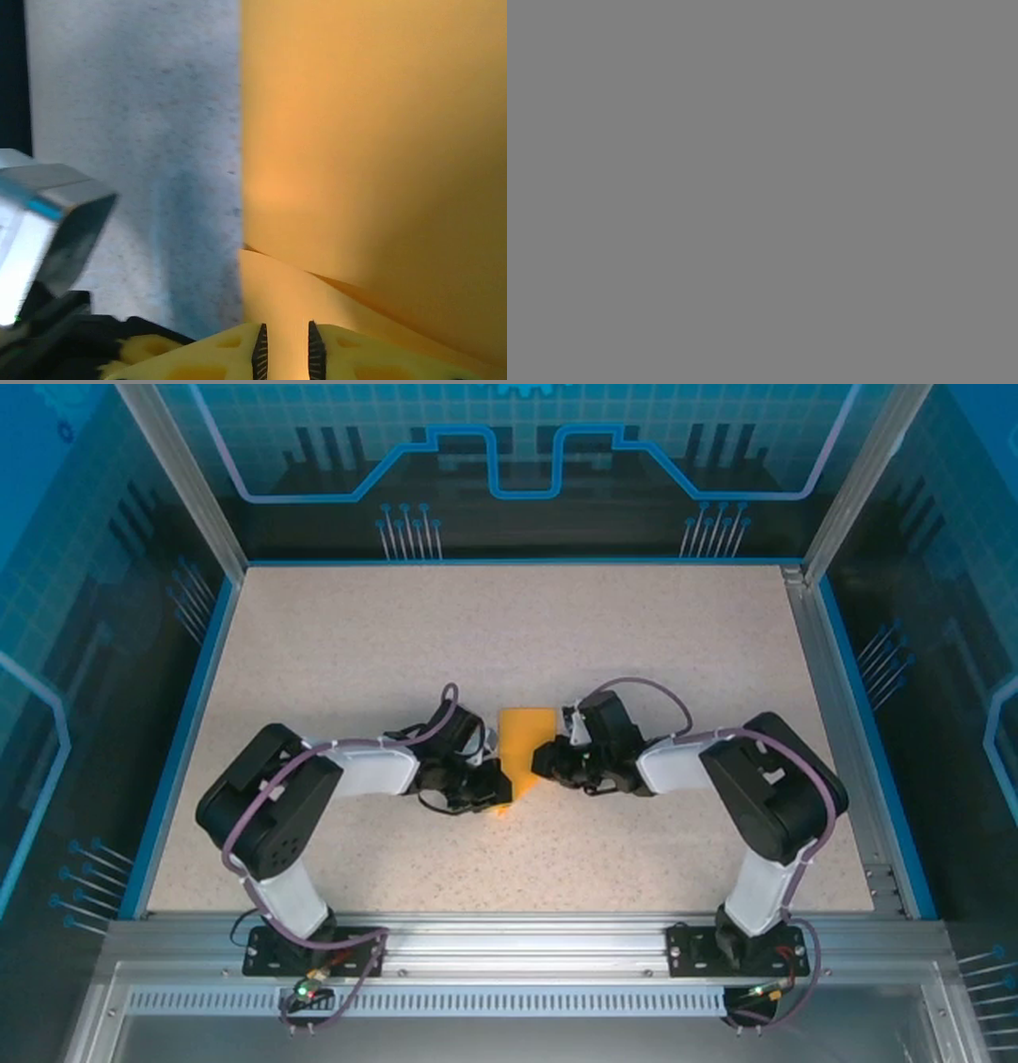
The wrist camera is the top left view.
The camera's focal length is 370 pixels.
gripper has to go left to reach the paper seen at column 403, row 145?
No

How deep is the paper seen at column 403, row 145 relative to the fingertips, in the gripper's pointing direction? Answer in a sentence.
The forward distance from the fingertips along the gripper's pointing direction to the paper seen at column 403, row 145 is 2.0 centimeters.

